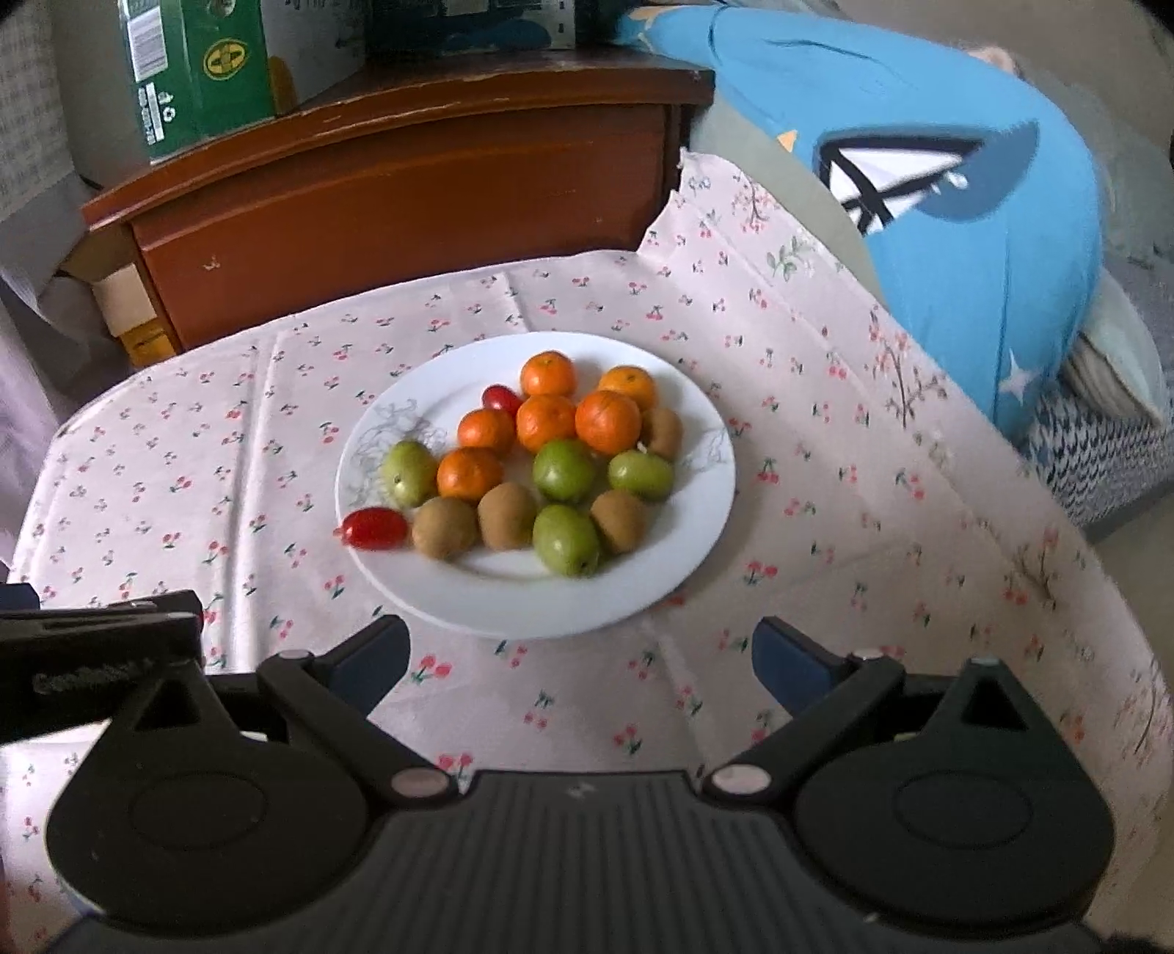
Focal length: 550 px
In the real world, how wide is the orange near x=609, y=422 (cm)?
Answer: around 3.2cm
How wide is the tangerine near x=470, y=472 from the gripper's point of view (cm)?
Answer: around 3.0cm
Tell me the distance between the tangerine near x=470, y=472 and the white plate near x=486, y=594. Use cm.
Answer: around 5.6cm
